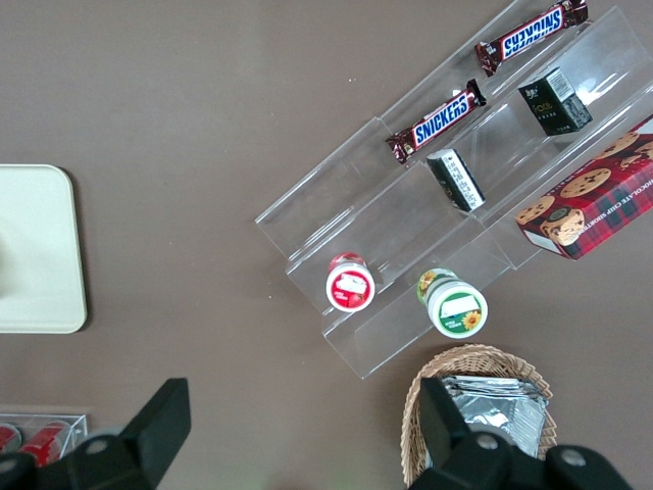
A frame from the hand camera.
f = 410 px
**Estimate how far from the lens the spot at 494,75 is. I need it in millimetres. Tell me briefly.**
The distance from the camera to the spot at 494,75 is 543 mm.

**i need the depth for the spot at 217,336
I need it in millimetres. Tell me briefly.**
The z-distance from the camera to the spot at 217,336 is 632 mm.

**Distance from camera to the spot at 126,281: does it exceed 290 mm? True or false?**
True

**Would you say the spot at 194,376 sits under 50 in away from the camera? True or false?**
True

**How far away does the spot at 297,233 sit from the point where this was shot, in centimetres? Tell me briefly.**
From the viewpoint of this photo, the spot at 297,233 is 60.2 cm away.

